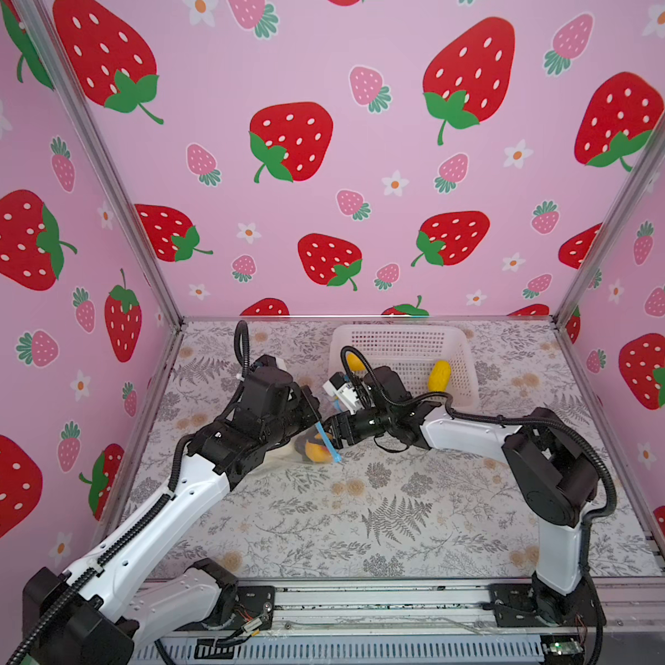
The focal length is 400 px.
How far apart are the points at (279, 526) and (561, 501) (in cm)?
57.3
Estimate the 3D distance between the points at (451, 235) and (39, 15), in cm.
92.1
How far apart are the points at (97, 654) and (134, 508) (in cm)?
53.4
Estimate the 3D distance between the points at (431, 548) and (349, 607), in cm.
19.7
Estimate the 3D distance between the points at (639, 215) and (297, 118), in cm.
82.2
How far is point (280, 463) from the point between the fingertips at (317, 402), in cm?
23.7
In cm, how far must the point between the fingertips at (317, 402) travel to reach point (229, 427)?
24.8
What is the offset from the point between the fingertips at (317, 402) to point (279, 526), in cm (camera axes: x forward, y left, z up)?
7.4, 8.7, -27.2
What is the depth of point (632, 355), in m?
0.966
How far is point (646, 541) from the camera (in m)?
0.843
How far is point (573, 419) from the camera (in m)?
1.024
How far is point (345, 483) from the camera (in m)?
0.917
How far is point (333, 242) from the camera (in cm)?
109.0
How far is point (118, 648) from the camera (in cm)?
42.0
